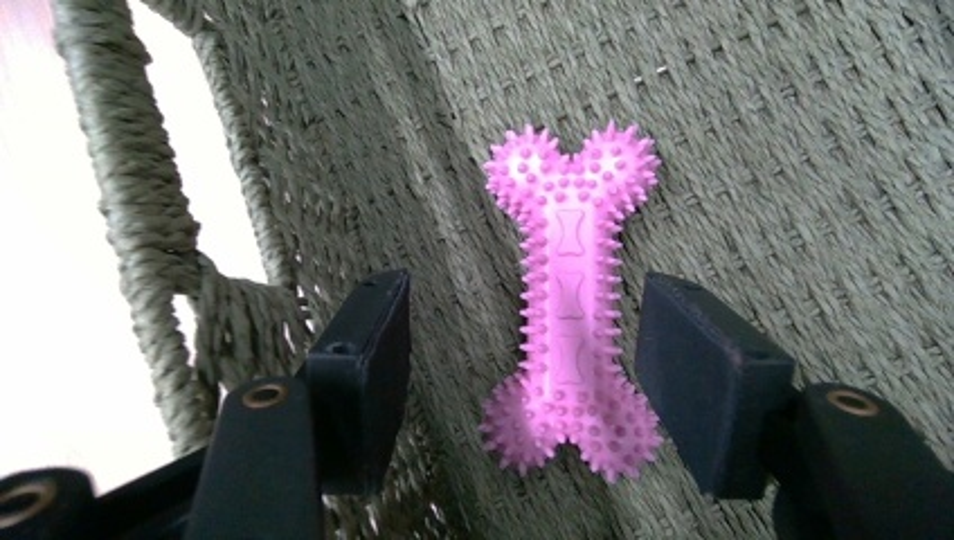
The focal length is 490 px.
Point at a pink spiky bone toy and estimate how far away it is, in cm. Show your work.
Pixel: (574, 295)
Edges: (567, 154), (571, 445)
Size in pixels = sqrt((571 - 567)**2 + (445 - 154)**2) = 291 px
True size ~ 9.3 cm
Depth = focal length * true size / size in pixels = 490 * 9.3 / 291 = 15.7 cm
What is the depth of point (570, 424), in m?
0.154
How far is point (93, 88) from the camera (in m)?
0.091
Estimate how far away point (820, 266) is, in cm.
17.0
